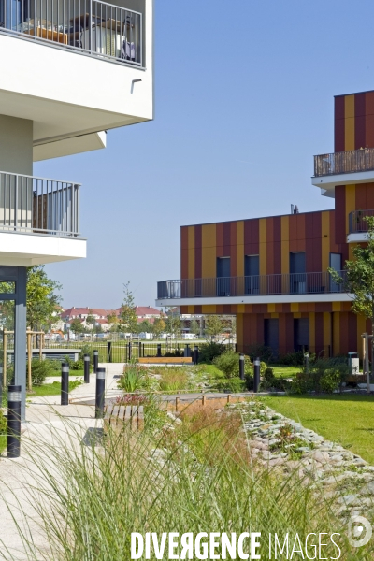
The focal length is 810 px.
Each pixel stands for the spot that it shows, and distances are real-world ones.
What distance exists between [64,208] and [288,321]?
2619cm

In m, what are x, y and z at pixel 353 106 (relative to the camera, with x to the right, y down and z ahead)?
(7.69, -8.04, 37.22)

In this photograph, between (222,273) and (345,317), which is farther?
(222,273)

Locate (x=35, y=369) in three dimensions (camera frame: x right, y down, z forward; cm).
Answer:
(-430, 254, 2300)

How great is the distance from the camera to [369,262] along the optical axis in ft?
80.3

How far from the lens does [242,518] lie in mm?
4383

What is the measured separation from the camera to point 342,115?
123 feet

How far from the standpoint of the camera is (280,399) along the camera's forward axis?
64.4 feet

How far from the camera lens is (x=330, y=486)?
8375mm

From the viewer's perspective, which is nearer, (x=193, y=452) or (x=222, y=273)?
(x=193, y=452)

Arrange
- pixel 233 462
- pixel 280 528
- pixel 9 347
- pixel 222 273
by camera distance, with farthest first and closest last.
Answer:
pixel 222 273, pixel 9 347, pixel 233 462, pixel 280 528

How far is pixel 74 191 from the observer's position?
17109 millimetres

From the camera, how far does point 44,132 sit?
17328 mm

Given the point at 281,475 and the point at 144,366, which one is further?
the point at 144,366

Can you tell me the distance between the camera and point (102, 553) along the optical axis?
4309 mm

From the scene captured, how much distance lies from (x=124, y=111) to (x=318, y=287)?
2560 cm

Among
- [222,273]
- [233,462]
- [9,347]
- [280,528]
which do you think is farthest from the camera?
[222,273]

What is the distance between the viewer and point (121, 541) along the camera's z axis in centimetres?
434

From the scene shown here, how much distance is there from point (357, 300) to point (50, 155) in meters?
10.8

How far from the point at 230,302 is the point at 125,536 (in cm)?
3815

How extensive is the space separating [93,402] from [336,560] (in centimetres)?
1416

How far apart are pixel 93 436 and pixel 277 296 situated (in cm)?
3442

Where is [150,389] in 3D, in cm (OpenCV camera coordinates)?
(-91, 268, 1991)
